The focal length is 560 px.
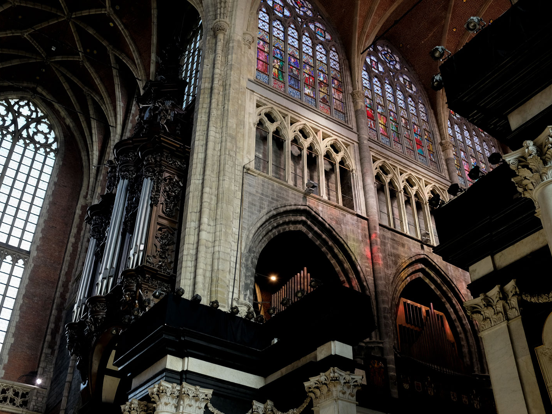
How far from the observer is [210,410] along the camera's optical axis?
8.86 meters

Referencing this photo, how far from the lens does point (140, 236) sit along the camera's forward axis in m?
11.9

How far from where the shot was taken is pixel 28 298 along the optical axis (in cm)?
1860

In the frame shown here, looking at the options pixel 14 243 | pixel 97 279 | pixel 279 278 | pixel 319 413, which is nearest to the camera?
pixel 319 413

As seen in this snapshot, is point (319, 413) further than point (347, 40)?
No

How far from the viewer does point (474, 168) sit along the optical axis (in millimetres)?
8529

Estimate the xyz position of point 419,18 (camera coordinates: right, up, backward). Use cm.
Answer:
(573, 752, -2227)

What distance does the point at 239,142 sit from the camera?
13590 mm

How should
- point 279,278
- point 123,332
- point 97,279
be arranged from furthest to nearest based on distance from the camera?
point 279,278 > point 97,279 > point 123,332

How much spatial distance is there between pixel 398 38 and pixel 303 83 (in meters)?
7.39

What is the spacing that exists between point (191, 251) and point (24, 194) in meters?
11.9

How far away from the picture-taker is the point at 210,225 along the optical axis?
11.7m

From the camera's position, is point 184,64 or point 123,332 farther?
point 184,64

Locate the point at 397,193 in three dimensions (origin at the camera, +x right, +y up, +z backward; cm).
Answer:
(379, 41, -1748)

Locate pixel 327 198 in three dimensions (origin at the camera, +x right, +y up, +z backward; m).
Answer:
(1.44, 0.24, -15.48)

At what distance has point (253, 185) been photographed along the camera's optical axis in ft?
44.2

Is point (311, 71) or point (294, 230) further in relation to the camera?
point (311, 71)

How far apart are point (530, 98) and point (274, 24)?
1309 cm

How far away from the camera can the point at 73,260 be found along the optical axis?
65.7 ft

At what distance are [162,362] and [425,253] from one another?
9.86 m

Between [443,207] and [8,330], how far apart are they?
49.1 ft

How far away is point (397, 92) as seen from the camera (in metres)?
21.3

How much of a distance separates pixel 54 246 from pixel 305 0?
12.8 meters
